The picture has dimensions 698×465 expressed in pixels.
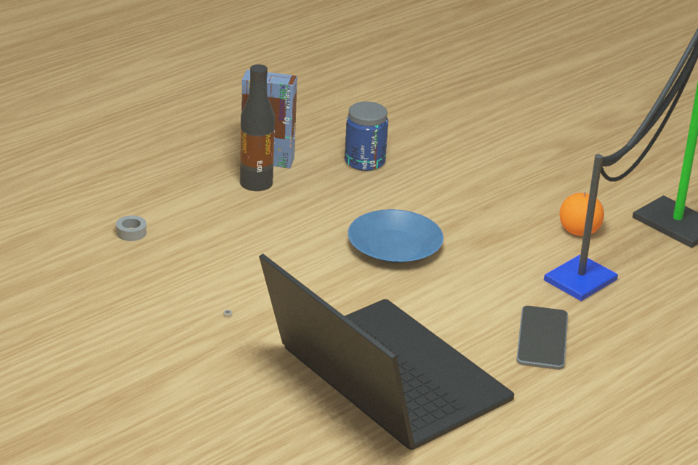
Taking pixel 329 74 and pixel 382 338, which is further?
pixel 329 74

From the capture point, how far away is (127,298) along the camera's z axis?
106.47 inches

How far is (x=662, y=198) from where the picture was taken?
3019mm

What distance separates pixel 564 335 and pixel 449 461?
36.5cm

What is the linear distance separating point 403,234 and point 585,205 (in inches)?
12.44

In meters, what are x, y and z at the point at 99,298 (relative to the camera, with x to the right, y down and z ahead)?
(-0.400, 0.106, 2.702)

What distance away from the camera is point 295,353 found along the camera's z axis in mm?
2586

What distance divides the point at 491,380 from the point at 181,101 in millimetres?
1020

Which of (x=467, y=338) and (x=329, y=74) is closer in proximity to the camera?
(x=467, y=338)

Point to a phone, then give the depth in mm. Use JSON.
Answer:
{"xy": [542, 337], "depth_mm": 2656}

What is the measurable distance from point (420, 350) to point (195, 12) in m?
1.273

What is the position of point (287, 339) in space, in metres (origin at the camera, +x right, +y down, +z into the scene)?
(-0.094, 0.165, 2.581)

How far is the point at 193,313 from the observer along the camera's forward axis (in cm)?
268.0

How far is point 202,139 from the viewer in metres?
3.150

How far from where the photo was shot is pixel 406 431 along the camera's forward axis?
94.07 inches

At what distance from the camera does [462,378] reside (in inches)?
100.41

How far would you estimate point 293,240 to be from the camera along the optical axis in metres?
2.872

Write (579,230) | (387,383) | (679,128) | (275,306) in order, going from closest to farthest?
(387,383)
(275,306)
(579,230)
(679,128)
